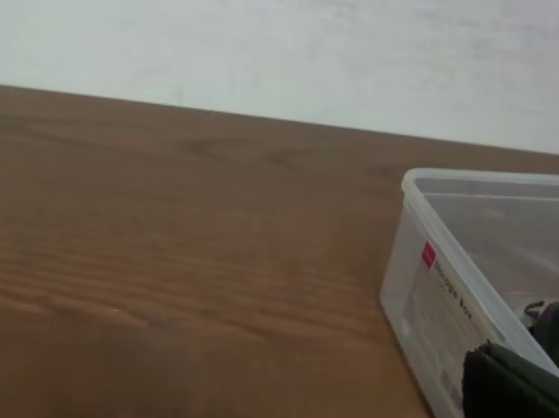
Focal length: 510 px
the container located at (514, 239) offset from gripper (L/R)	21.1 cm right
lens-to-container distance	36.3 cm
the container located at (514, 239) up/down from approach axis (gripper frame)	12.1 cm down
